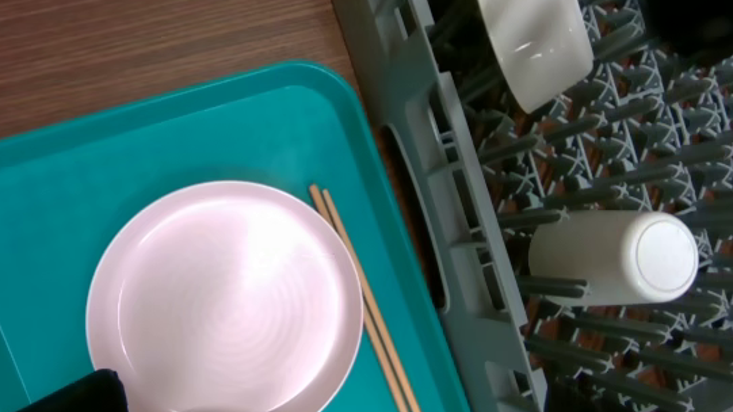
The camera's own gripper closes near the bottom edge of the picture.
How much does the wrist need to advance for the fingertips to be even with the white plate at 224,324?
The white plate at 224,324 is 18.8cm ahead.
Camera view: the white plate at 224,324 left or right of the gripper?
Should be left.
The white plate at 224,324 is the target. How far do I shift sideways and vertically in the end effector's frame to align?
Go 8.0cm left and 12.4cm down.
